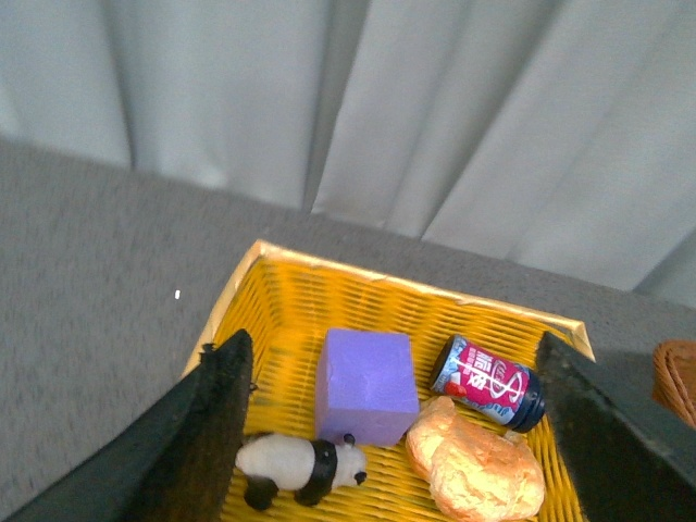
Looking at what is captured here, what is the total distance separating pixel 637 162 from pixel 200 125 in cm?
41.3

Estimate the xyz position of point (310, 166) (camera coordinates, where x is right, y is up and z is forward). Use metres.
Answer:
(-0.037, 0.102, 0.436)

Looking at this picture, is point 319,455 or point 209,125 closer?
point 319,455

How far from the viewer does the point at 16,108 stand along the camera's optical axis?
1.401ft

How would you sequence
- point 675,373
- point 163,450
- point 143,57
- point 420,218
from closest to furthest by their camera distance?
point 163,450, point 675,373, point 143,57, point 420,218

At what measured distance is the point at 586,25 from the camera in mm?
310

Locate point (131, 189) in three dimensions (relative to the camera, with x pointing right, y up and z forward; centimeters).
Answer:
(-22.3, 8.1, 44.4)

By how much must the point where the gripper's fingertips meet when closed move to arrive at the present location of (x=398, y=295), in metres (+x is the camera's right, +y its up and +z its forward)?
(0.031, -0.004, 0.253)

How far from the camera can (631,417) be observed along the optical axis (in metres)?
0.072

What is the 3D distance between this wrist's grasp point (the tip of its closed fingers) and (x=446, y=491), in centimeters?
20.6

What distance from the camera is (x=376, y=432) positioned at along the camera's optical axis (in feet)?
0.949

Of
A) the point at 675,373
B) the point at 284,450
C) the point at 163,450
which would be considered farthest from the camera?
the point at 675,373

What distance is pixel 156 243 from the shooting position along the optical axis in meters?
0.404

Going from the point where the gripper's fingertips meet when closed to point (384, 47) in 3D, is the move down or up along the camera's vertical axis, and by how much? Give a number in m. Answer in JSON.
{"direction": "up", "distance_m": 0.188}

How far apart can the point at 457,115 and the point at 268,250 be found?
0.680ft

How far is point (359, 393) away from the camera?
0.886 ft

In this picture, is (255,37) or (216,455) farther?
(255,37)

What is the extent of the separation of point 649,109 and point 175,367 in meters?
0.441

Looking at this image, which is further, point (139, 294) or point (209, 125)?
point (209, 125)

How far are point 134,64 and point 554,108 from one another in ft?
1.215

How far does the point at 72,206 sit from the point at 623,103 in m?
0.507

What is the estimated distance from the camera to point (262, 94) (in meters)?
0.382

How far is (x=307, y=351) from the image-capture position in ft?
1.162

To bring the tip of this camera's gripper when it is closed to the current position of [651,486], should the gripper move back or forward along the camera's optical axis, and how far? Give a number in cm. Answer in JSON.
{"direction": "back", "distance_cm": 3.5}

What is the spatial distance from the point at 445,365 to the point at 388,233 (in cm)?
20.1

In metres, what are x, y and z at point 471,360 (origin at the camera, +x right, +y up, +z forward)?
(0.093, -0.069, 0.324)

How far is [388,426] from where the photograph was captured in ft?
0.930
